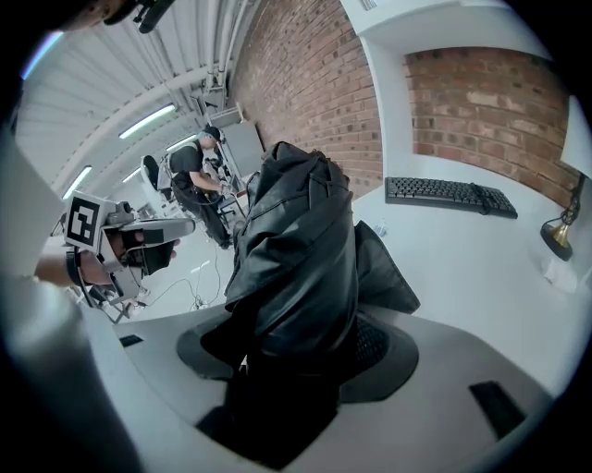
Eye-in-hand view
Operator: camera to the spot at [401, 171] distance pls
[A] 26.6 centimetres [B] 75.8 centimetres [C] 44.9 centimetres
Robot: C
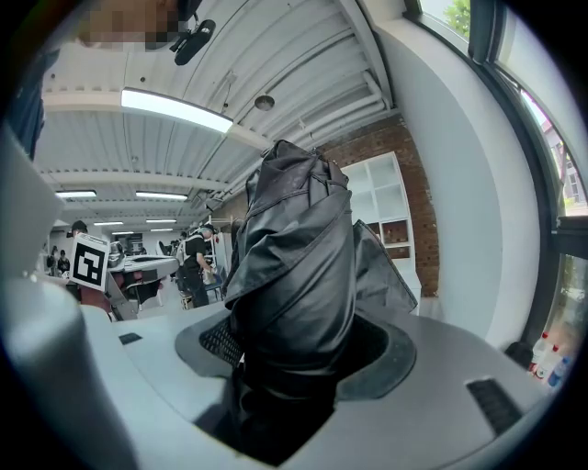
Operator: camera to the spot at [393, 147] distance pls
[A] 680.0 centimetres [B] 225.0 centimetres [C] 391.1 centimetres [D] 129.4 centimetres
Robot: D
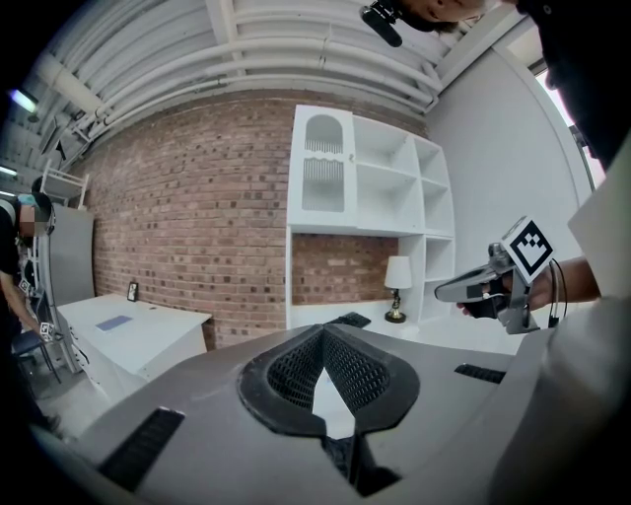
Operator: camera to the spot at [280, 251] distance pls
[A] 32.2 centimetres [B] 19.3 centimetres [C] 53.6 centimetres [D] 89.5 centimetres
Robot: D
